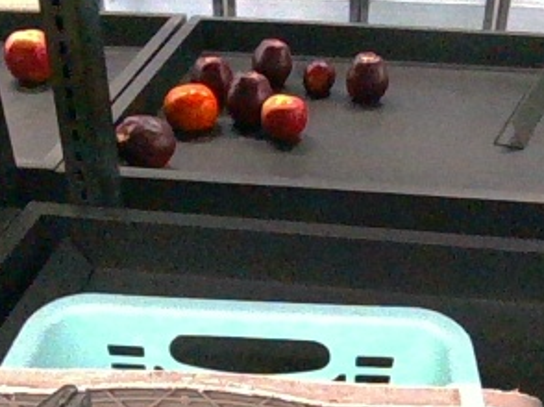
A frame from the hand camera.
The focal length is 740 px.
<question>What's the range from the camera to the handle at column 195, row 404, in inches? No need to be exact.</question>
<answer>11 in</answer>
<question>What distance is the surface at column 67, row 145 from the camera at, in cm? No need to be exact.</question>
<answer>84 cm</answer>
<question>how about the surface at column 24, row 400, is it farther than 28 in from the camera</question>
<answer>No</answer>
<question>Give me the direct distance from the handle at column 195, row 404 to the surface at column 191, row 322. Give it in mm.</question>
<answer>213 mm</answer>
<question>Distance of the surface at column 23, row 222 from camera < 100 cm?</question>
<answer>Yes</answer>
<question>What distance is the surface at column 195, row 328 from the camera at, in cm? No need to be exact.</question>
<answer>50 cm</answer>
